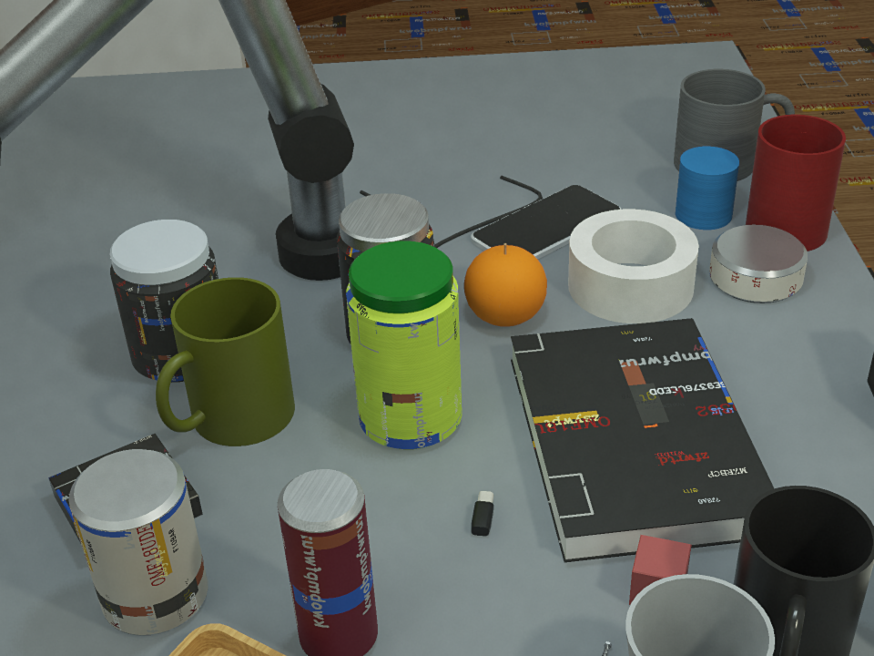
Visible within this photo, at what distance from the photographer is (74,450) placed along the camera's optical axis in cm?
97.3

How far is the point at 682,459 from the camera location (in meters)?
0.902

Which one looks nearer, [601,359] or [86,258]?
[601,359]

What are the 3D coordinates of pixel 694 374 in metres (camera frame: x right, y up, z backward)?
(0.208, -0.037, -0.980)

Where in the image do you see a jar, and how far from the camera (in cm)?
(405, 343), 88.8 cm

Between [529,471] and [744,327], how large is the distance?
26.5cm

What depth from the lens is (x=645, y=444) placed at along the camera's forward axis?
917mm

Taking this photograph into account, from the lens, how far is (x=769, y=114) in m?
1.383

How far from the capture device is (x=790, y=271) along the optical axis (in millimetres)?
1079

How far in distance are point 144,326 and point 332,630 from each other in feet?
1.131

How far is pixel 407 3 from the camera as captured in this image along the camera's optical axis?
4.023 m

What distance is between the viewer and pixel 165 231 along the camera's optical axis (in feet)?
3.315

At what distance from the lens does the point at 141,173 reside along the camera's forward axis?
52.24 inches

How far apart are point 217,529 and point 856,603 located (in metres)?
0.449

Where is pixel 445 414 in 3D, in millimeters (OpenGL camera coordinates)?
(7, -67, -945)

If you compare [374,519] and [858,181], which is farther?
[858,181]

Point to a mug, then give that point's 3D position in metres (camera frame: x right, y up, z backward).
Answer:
[723, 119], at (0.289, 0.210, -1.221)

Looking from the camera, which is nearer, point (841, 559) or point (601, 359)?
point (841, 559)

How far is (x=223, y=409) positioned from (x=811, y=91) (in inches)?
112.02
